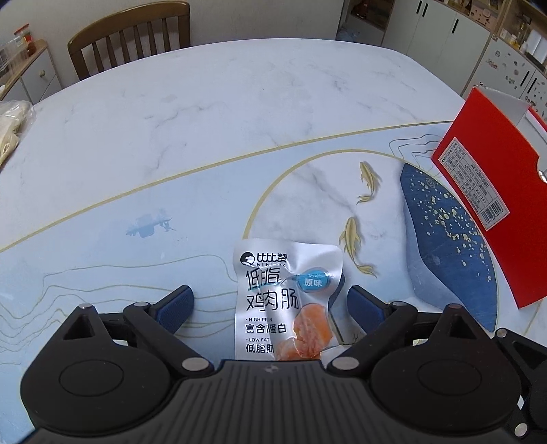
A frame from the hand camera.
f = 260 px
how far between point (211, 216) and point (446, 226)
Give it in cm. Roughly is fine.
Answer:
22 centimeters
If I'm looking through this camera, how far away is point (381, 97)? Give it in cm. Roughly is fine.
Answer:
31 centimeters
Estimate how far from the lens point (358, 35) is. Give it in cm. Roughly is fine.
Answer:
213 centimeters
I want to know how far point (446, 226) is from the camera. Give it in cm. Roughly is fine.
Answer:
21 centimeters
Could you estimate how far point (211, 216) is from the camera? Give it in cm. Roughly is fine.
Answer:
19 centimeters
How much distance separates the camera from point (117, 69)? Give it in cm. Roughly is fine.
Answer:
31 centimeters
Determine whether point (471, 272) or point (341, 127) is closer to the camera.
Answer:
Point (471, 272)
